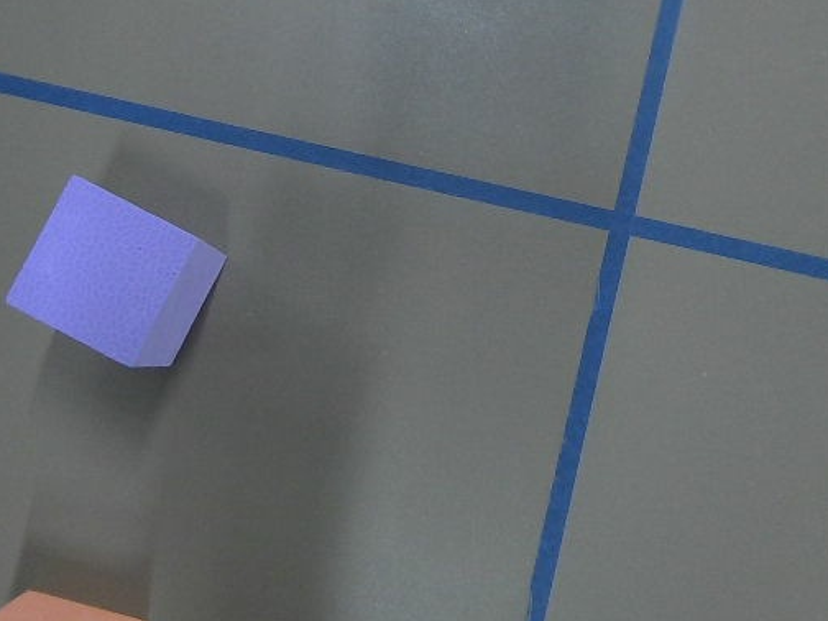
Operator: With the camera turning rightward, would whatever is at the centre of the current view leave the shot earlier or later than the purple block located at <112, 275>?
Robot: later
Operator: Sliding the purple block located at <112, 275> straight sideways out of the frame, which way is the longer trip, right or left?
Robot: right
